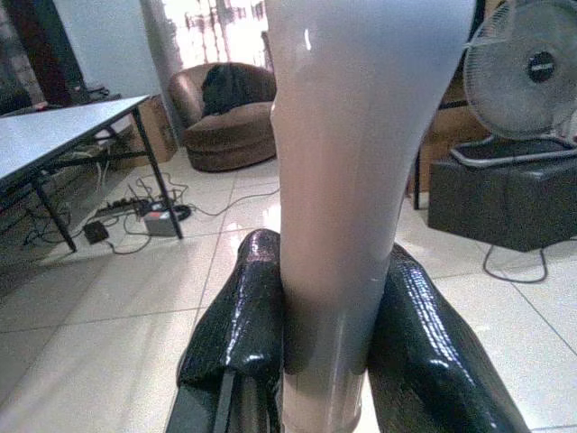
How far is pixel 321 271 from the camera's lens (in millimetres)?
62

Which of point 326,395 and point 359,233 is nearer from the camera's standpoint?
point 359,233

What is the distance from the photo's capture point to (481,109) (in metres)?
1.154

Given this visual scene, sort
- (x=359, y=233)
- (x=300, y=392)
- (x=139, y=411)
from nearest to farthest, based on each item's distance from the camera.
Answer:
1. (x=359, y=233)
2. (x=300, y=392)
3. (x=139, y=411)

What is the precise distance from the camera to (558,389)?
84.8 centimetres

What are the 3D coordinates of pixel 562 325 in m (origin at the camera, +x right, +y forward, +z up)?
(0.724, 0.976, -0.291)

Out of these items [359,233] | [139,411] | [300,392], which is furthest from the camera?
[139,411]

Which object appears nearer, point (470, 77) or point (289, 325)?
point (289, 325)

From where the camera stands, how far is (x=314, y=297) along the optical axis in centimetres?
6.5

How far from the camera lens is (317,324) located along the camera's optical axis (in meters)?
0.069

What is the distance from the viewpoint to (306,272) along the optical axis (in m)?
0.063

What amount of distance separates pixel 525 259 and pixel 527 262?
0.017 metres

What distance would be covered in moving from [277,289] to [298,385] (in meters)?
0.025

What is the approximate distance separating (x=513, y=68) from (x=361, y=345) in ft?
4.277

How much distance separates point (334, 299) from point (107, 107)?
4.743 ft

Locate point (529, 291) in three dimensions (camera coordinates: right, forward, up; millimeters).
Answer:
(705, 1080, -223)

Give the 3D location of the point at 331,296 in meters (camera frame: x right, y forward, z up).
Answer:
(0.007, 0.064, -0.014)

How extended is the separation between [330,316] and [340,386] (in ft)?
0.079

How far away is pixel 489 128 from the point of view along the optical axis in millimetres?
1178

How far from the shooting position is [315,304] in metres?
0.066

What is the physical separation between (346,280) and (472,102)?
4.200 ft

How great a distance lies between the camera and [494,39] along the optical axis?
3.543 ft
